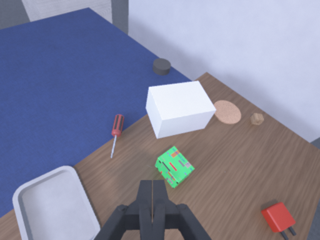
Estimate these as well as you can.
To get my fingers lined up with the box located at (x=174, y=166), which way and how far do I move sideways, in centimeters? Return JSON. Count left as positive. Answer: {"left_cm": -4.2}
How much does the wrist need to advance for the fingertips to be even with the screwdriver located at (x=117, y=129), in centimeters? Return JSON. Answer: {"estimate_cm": 26.5}
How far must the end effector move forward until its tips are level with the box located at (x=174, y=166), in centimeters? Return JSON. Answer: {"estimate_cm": 18.6}
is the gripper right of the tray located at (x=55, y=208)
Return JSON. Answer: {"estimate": true}
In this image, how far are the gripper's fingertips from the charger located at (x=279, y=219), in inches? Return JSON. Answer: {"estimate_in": 13.5}
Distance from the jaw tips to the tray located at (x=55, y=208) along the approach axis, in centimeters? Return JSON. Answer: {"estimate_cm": 14.0}
